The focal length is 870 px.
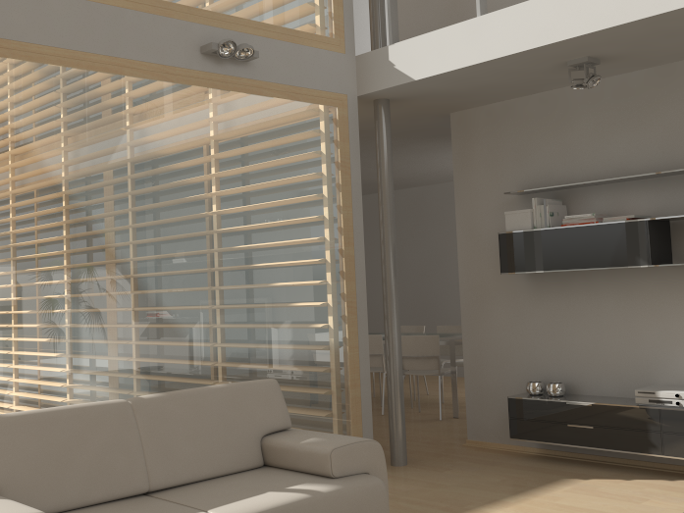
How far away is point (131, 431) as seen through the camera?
4.03 meters

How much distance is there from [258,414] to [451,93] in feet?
9.86

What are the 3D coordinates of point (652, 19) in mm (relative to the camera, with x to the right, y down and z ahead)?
(1700, -1302, 4669)

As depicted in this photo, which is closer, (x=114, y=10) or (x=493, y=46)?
(x=114, y=10)

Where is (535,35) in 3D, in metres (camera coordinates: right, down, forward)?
(1.17, -1.33, 5.17)

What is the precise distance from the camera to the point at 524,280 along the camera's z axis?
6583 millimetres

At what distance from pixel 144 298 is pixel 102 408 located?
3.83 feet

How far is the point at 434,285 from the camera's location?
12.3 metres

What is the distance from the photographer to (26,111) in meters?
4.67

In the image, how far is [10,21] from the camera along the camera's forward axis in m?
4.63

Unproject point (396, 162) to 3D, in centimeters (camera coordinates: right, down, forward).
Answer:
(63, -108, 987)

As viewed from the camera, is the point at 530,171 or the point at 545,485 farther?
the point at 530,171

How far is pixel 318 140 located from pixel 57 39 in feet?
6.29

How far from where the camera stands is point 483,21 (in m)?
5.46

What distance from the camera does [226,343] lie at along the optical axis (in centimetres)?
545

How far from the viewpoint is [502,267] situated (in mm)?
6363

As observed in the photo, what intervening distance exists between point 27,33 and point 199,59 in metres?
1.08

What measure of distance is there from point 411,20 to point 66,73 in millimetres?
3496

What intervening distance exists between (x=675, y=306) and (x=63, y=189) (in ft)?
12.8

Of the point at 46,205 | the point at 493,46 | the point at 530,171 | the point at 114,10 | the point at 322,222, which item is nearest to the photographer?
the point at 46,205

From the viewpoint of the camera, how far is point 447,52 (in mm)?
5683

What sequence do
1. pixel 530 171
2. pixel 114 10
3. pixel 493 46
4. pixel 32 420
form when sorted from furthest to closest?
pixel 530 171 > pixel 493 46 > pixel 114 10 > pixel 32 420

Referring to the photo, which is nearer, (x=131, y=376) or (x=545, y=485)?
(x=131, y=376)
